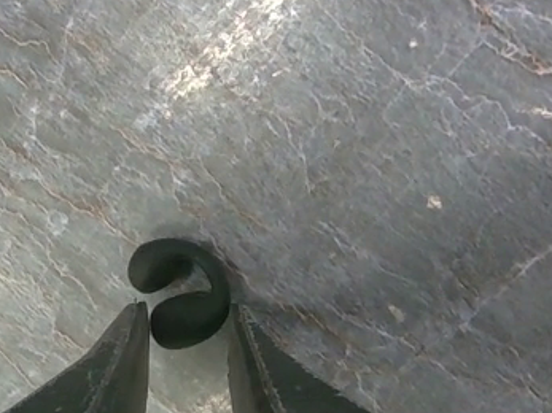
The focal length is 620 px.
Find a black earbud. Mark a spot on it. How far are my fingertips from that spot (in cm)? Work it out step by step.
Where the fingertips would meet: pixel (189, 321), depth ≈ 14.9 cm
Black earbud: pixel (188, 320), depth ≈ 15.0 cm
Forward = object depth - fingertip depth = 15.0 - 14.9 = 0.1 cm
Right of the fingertips ≈ 0.0 cm
Down from the fingertips ≈ 0.0 cm
Total distance = √(forward² + right² + down²) = √(0.1² + 0.0² + 0.0²) = 0.1 cm
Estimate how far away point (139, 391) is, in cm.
12.2
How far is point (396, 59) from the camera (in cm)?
13.1
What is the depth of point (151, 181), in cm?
15.3
